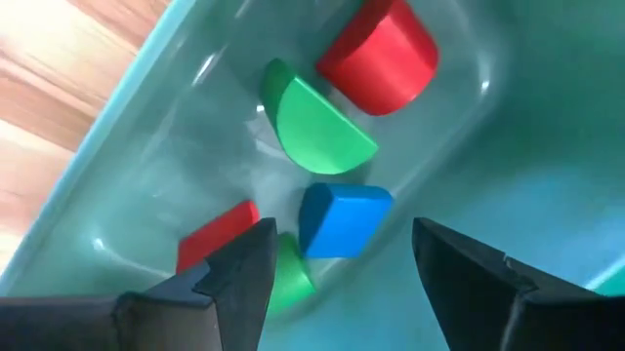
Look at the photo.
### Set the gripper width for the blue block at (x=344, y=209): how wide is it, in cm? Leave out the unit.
3.8

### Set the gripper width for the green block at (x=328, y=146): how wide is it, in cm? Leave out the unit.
2.0

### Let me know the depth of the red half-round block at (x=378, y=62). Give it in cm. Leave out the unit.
10.5

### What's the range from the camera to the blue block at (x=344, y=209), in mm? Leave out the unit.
135

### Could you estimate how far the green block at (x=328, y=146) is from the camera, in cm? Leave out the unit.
10.7

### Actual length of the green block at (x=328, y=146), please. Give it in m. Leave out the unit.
0.043

